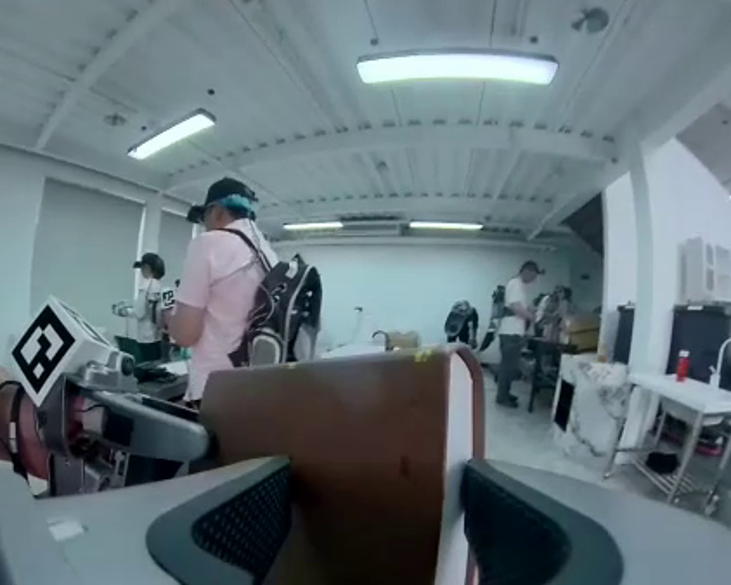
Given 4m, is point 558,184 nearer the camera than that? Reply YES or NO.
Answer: YES.
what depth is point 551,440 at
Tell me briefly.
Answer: Roughly 1.77m.
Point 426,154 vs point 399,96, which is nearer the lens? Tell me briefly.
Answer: Looks like point 399,96.
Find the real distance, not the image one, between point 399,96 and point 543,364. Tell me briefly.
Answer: It comes to 3.31m.
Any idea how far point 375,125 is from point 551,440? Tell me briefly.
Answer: That's roughly 3.35m.
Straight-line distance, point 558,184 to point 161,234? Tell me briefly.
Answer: My estimate is 5.46m.
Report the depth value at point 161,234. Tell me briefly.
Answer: Close to 3.38m.
